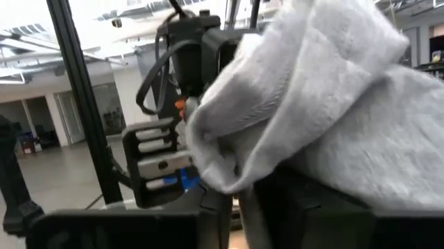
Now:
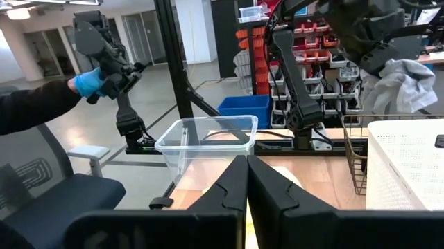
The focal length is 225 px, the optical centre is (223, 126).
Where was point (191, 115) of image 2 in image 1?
[120, 198]
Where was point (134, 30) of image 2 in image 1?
[69, 105]
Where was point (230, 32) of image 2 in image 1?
[171, 103]
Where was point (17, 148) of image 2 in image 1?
out of view
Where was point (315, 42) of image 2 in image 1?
hidden
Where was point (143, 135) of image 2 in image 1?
hidden
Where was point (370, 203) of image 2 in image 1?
out of view
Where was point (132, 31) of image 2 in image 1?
[65, 107]
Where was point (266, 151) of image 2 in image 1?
hidden
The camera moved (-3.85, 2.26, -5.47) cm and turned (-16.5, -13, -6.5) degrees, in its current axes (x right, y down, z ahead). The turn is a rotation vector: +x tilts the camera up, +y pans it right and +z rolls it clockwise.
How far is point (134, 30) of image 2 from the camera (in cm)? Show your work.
In image 1: (69, 105)
Lens distortion: small
With the camera's turn undone = (69, 105) rotated by (16.5, 13, 6.5) degrees = (133, 28)
Parallax in y = 28 - 30 = -2 px, too small to triangulate
Estimated depth: about 521.7 cm
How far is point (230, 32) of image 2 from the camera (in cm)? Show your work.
In image 1: (171, 103)
Lens distortion: small
With the camera's turn undone = (171, 103) rotated by (16.5, 13, 6.5) degrees = (228, 32)
Parallax in x = 228 - 230 = -2 px, too small to triangulate
Estimated depth: about 456.5 cm
